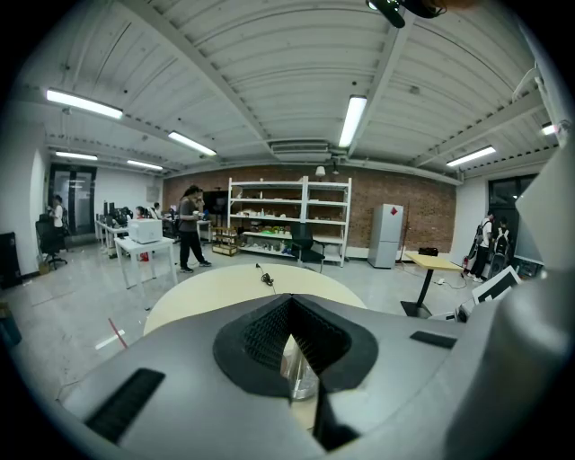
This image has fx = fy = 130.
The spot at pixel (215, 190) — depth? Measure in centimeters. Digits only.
399.6
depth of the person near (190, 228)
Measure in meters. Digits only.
1.967
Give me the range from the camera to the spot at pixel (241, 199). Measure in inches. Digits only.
127.5
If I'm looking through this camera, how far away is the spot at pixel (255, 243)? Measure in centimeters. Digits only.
357.0
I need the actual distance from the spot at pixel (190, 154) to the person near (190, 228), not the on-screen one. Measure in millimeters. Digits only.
2861
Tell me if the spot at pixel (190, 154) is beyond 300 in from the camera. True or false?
False
